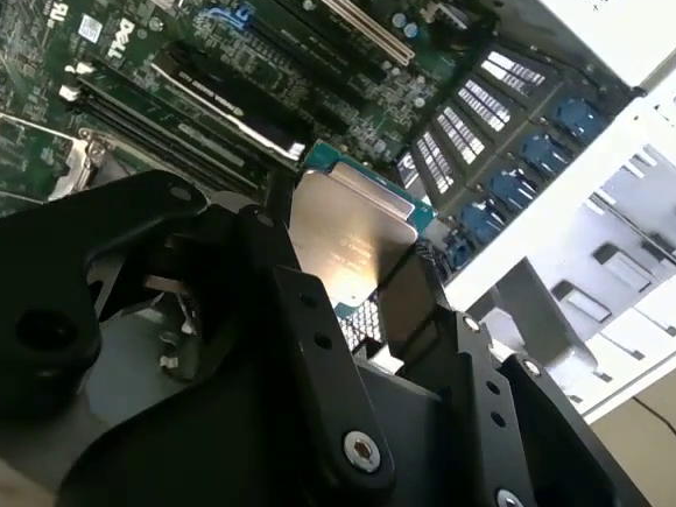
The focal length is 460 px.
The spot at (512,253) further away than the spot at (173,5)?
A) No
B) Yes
A

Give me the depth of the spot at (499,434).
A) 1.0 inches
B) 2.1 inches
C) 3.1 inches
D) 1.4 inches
C

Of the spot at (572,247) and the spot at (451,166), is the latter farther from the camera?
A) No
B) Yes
A

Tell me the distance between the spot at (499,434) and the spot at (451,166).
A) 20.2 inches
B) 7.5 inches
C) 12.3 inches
B

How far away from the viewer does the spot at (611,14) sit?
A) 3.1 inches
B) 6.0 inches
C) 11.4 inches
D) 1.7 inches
B

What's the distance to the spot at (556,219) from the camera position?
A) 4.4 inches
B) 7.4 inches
B

